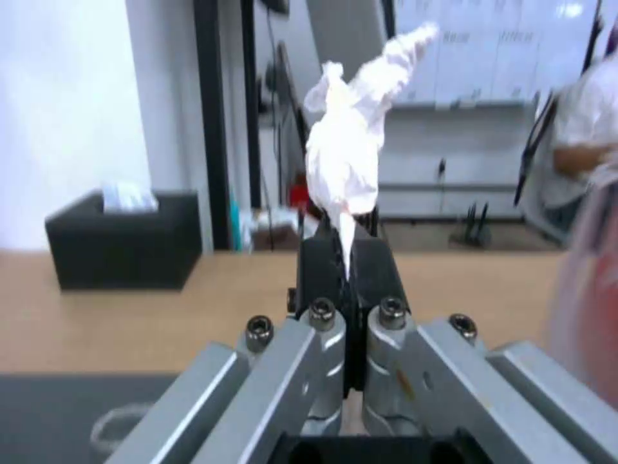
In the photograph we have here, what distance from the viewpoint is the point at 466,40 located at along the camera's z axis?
8.043 ft

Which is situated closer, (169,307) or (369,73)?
(369,73)

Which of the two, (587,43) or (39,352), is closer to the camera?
(39,352)

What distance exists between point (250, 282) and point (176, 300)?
0.390 ft

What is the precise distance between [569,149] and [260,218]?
5.123 feet

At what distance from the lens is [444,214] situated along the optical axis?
2.959 meters

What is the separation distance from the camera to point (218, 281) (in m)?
0.544

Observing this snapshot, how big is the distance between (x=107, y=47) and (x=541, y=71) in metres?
3.111

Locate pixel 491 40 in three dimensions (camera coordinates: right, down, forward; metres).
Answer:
(1.432, -1.133, 2.458)

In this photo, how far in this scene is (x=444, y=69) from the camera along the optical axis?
2.503 meters

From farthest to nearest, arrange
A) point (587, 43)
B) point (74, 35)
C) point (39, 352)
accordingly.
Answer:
1. point (587, 43)
2. point (74, 35)
3. point (39, 352)

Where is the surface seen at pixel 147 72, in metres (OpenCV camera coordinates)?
(-0.295, -0.214, 0.558)

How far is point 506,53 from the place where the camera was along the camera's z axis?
2.493 m

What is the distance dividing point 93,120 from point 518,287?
790mm

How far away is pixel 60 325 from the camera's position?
44.7 centimetres

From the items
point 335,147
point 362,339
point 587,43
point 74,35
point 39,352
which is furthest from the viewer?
point 587,43

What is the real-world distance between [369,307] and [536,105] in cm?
327.0

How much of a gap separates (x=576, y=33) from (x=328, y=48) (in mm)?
2231

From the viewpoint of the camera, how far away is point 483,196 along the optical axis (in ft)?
9.568

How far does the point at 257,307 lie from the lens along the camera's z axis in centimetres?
48.6

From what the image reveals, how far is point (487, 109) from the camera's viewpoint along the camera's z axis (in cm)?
271.0

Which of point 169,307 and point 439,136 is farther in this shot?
point 439,136

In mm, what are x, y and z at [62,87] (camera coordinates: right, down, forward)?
(-432, -186, 536)
